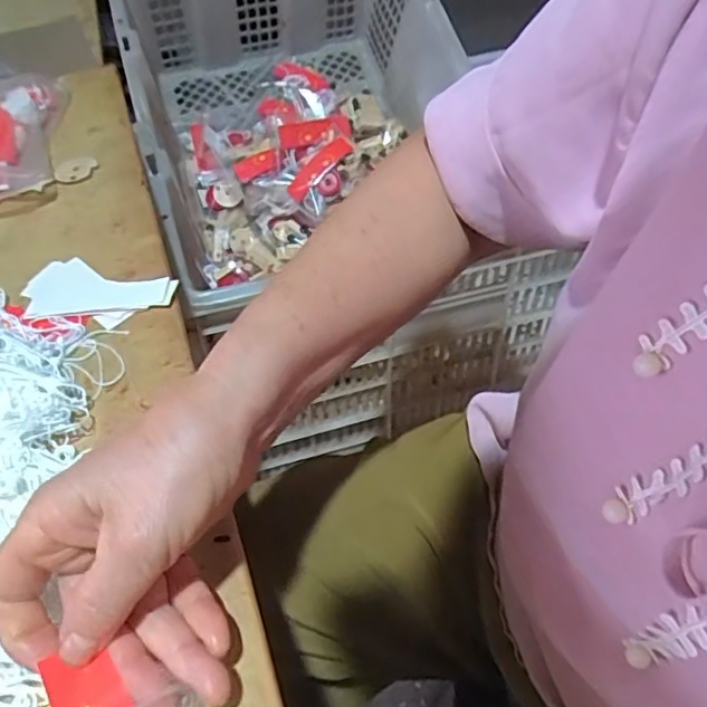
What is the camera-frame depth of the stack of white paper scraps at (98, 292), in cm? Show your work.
Edge pixels: (27, 283), (169, 306)
Actual size across the view ≈ 10.0 cm
Size in the image = √((169 - 27)² + (306 - 283)²) = 144 px
Focal length ≈ 630 px
Distance from the camera = focal length · actual size / size in the image = 630 · 10.0 / 144 = 43.8 cm
